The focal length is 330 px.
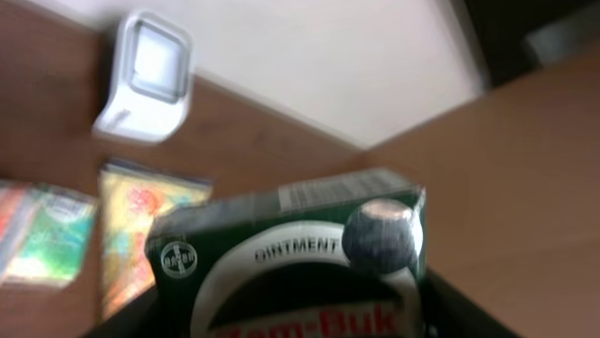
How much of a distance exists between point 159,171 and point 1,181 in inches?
6.26

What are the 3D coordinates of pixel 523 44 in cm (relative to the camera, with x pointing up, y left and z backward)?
(27.4, -48.9, -72.2)

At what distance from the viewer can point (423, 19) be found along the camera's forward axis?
567 mm

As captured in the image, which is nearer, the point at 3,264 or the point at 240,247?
the point at 240,247

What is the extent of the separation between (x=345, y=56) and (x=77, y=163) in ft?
1.513

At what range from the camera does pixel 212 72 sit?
1.826ft

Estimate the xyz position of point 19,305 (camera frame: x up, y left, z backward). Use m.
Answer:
(-0.112, 0.230, -0.262)

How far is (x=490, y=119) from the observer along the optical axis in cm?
90.0

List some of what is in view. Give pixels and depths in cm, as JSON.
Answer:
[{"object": "box", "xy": [291, 261], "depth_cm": 6.7}]

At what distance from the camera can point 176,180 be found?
1.336 ft

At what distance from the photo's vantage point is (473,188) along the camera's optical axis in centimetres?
89.7

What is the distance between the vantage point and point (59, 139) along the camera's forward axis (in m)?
0.332

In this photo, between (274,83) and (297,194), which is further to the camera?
(274,83)

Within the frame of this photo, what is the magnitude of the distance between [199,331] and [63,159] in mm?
343

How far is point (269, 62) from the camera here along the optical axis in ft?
1.873

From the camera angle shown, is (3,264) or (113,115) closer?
(3,264)

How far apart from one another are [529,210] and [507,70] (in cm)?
35.3

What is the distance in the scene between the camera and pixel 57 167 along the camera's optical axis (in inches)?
12.63
